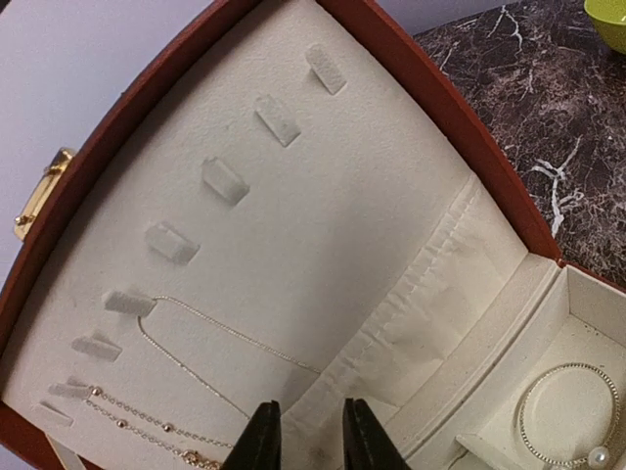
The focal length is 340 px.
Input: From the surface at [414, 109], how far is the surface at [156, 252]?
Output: about 0.108 m
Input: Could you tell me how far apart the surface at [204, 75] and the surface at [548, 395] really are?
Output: about 0.217 m
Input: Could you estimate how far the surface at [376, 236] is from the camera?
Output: about 0.126 m
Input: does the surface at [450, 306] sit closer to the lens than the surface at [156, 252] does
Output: no
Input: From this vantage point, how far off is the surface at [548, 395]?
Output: about 0.133 m
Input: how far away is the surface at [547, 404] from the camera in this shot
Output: about 0.131 m
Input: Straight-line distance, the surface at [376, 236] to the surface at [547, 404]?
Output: about 0.136 m
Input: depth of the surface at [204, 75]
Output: about 0.098 m
